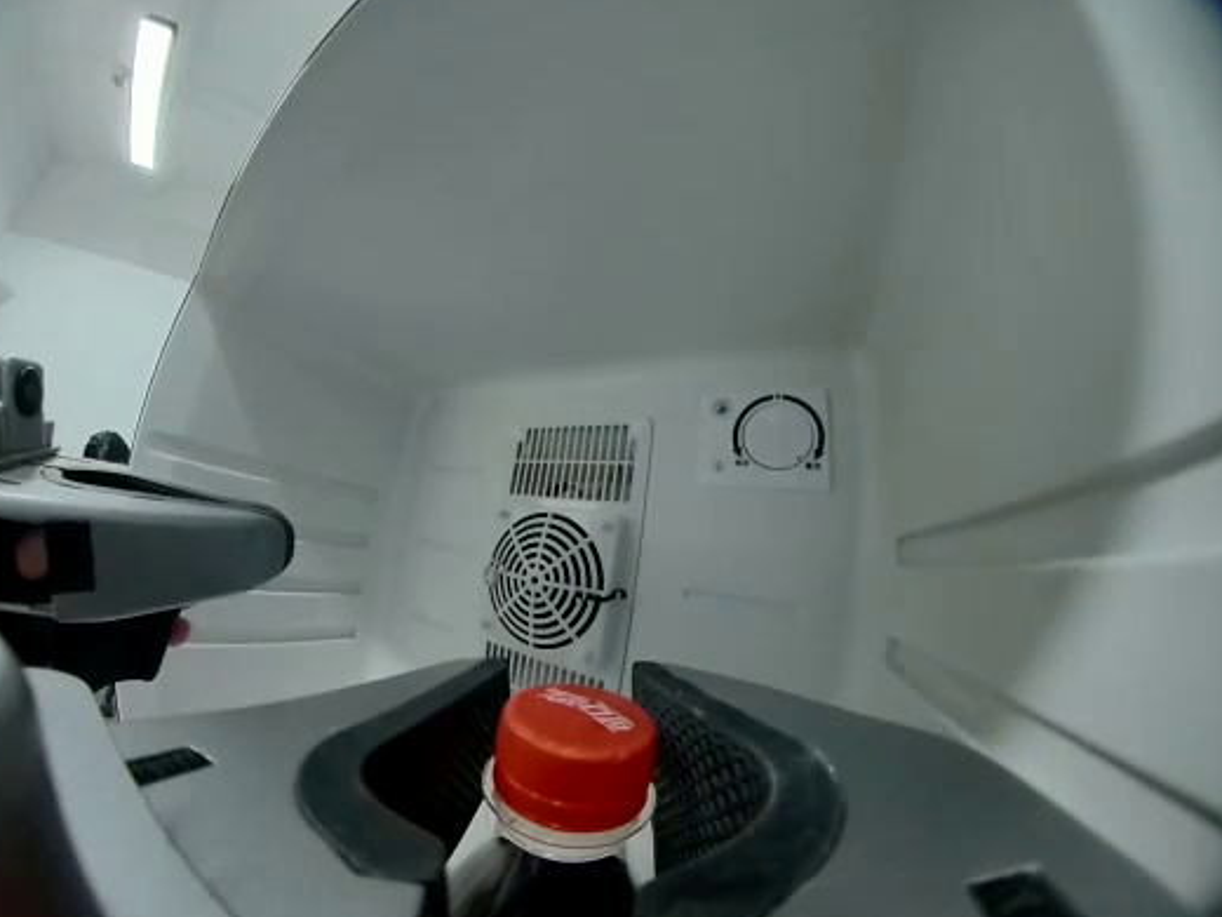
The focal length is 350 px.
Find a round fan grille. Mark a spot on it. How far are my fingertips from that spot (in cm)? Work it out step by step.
Where the fingertips would meet: pixel (548, 652), depth ≈ 10.7 cm
Round fan grille: pixel (548, 581), depth ≈ 20.8 cm
Ahead = object depth - fingertip depth = 20.8 - 10.7 = 10.1 cm
Right of the fingertips ≈ -0.6 cm
Down from the fingertips ≈ 0.5 cm
Straight-line distance = √(ahead² + right² + down²) = √(10.1² + (-0.6)² + 0.5²) = 10.1 cm
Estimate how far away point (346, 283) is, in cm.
15.5
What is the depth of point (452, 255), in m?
0.136
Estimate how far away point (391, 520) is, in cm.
29.5
